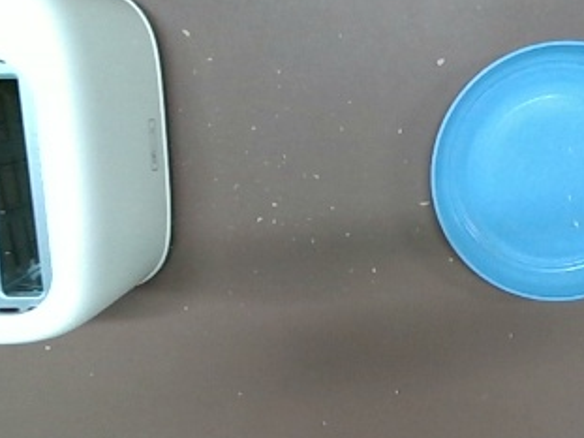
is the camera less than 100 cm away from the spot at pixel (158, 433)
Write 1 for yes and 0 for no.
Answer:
1
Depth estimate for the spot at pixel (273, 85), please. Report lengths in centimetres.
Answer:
approximately 57.0 cm
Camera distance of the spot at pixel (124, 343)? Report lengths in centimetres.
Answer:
approximately 63.0 cm
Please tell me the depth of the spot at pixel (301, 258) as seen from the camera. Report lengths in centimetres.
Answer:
approximately 59.5 cm
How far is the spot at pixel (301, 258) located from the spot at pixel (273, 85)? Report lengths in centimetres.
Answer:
approximately 13.9 cm
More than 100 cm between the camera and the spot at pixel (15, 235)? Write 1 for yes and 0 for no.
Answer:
0
